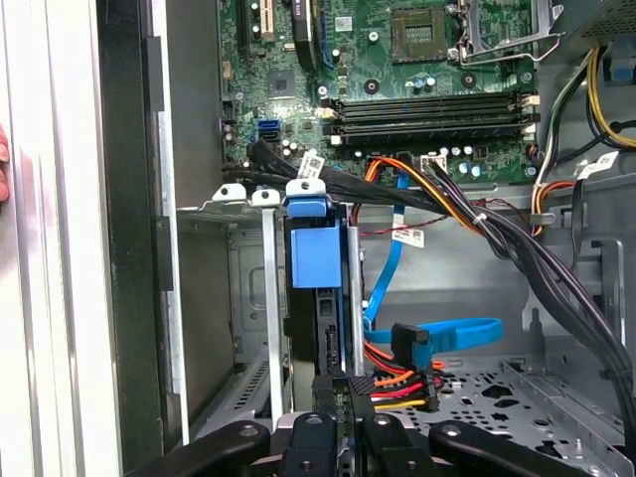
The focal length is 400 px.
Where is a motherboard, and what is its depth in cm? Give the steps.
Location: (350, 79)
Edge pixels: (223, 91), (534, 91)
Span in pixels = 534 - 223 = 311 px
Physical span: about 24.0 cm
Depth = focal length * physical span / span in pixels = 400 * 24.0 / 311 = 30.9 cm
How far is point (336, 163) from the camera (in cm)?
30.9
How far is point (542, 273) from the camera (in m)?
0.213
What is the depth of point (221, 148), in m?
0.307
